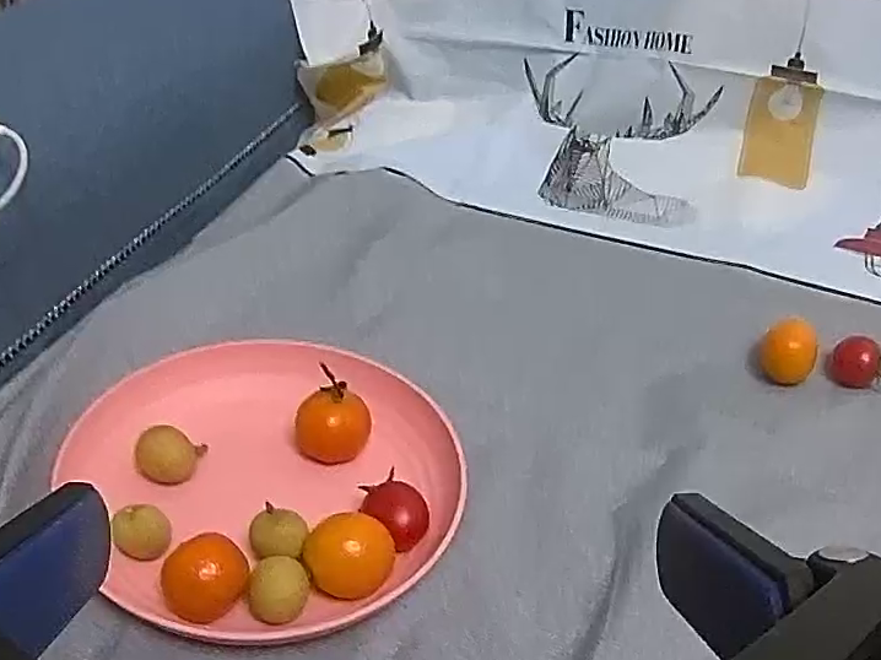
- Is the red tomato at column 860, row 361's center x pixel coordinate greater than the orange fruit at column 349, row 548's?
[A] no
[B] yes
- B
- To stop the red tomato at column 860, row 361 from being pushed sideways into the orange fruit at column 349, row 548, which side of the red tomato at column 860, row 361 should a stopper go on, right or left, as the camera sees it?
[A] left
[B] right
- A
